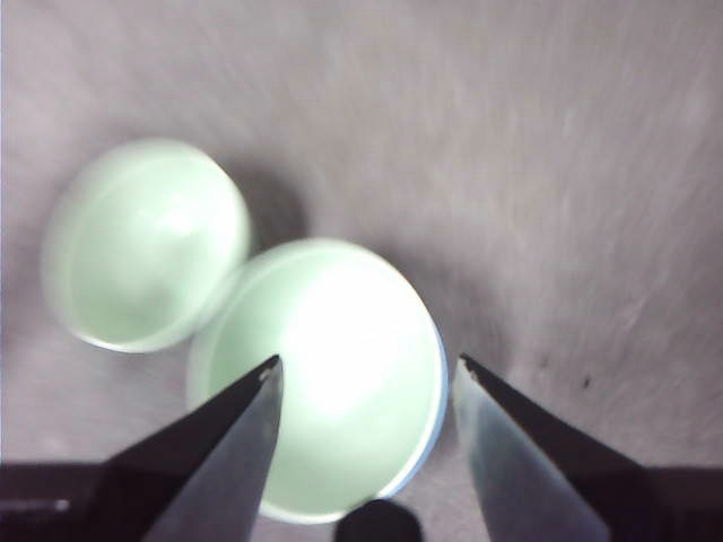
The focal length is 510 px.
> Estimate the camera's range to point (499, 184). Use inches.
approx. 13.1 inches
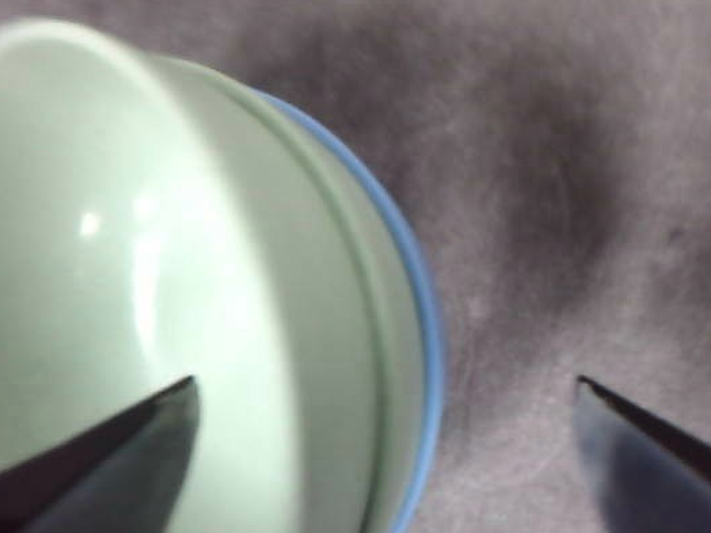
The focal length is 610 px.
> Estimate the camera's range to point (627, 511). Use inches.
approx. 4.2 inches
